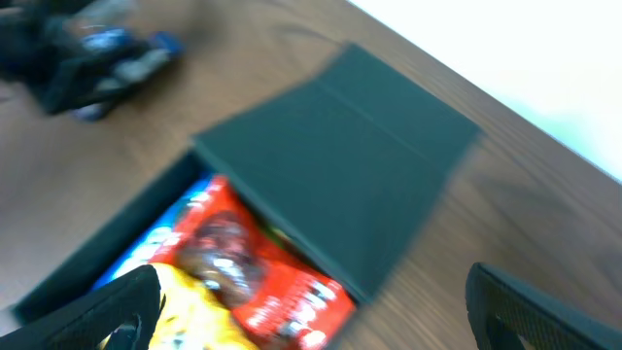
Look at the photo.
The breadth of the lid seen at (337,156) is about 19.8 cm.
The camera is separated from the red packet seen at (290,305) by 24.5 cm.
